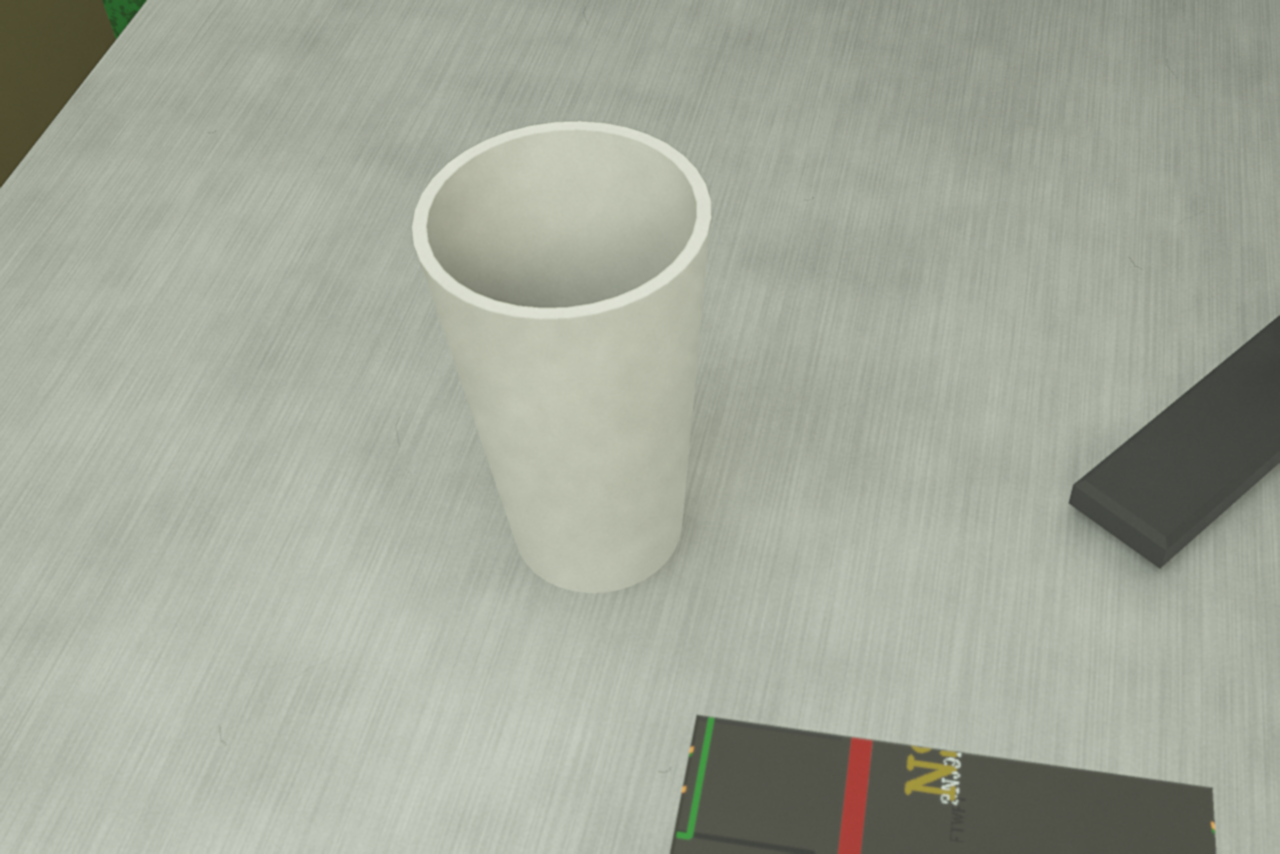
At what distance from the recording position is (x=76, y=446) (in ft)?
1.482

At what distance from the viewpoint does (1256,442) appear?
0.414m

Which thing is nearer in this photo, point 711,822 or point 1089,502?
point 711,822

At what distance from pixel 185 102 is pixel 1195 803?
428 mm

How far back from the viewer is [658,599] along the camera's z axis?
40.5cm

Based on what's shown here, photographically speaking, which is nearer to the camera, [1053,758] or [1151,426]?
[1053,758]

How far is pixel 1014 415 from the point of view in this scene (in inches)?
17.35

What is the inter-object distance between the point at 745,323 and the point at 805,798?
0.203 metres

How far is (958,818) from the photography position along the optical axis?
29.1 cm

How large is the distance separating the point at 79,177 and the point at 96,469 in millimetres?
140

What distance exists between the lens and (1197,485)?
40.5 cm

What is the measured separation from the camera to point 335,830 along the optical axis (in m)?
0.365

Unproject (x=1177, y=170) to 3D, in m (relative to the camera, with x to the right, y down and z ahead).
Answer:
(0.178, -0.085, 0.508)

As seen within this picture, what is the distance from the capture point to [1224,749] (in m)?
0.367

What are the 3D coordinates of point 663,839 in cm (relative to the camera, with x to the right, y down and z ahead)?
(0.5, 9.6, 35.9)

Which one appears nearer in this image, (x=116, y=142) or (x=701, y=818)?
(x=701, y=818)

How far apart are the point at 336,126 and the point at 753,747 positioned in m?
0.325

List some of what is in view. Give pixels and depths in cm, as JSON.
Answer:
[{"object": "cup", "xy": [584, 371], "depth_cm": 33.2}]
